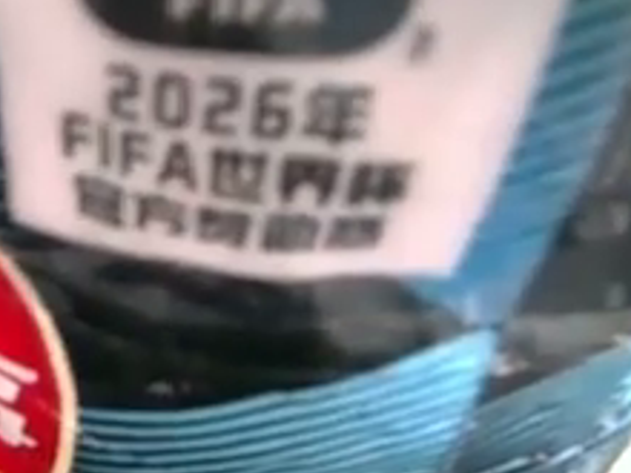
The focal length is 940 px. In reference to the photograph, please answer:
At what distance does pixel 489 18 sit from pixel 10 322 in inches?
1.11

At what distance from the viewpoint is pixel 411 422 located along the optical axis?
0.053 meters

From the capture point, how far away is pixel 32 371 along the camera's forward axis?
51 millimetres

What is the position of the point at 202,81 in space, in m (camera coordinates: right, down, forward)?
(-0.005, -0.006, 0.039)

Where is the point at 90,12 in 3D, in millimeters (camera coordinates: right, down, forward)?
(-9, -9, 38)

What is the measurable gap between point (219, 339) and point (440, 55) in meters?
0.018

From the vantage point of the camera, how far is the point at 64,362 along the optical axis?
50mm

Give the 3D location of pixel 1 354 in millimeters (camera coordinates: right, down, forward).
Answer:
(-18, 7, 51)

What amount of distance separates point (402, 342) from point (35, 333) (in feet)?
0.063

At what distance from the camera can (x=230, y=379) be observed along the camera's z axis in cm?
5.0

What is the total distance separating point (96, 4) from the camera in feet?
0.123

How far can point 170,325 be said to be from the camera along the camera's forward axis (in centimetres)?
4.8

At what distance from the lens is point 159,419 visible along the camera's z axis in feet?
0.171

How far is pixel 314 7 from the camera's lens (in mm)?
38

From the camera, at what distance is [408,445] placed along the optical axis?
55mm

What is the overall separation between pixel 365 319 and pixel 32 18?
22mm
